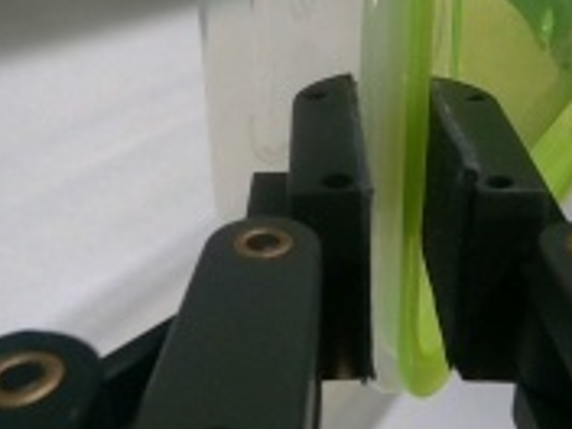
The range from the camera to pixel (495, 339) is nine centimetres.
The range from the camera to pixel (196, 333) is six centimetres.
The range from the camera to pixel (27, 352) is six centimetres.
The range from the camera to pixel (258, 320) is six centimetres.
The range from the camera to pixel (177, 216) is twenty-six centimetres.
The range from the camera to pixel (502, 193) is eight centimetres.
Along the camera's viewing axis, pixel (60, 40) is twenty-seven centimetres out.
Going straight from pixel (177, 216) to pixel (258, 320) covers twenty centimetres.
